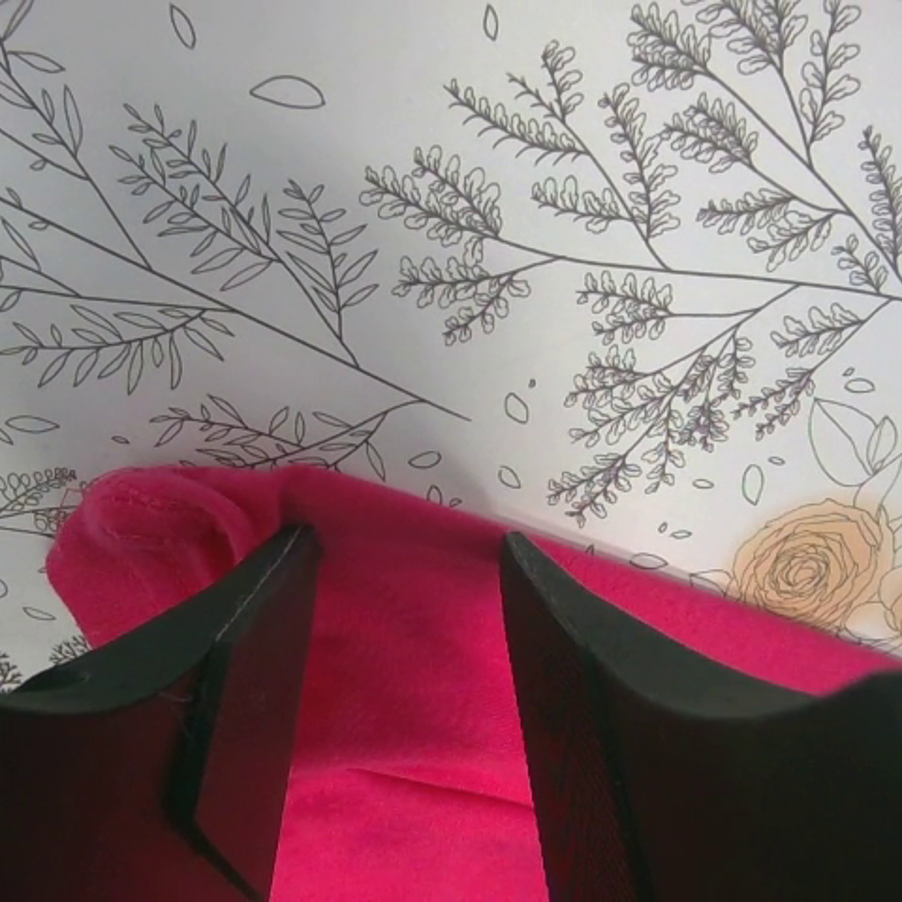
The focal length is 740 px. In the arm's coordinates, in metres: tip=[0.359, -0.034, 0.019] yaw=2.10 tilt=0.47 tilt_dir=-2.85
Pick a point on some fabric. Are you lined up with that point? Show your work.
Fabric: pixel (408, 807)
Where the gripper would land: (400, 543)
Offset right in the image ~ 0.002 m
Offset up in the image ~ -0.068 m
Image right, in the arm's axes = (cos(yaw), sin(yaw)) = (cos(2.10), sin(2.10)) = (-0.505, 0.863)
Image up, in the arm's axes = (-sin(yaw), cos(yaw)) = (-0.863, -0.505)
Move = offset right * image right + offset up * image up = 0.002 * (-0.505, 0.863) + (-0.068) * (-0.863, -0.505) = (0.058, 0.036) m
Target = tip + move = (0.359, -0.034) + (0.058, 0.036) = (0.417, 0.002) m
Distance to move = sqrt(0.058**2 + 0.036**2) = 0.068 m
Lined up (within 0.02 m)? 0.068 >= 0.02, so no
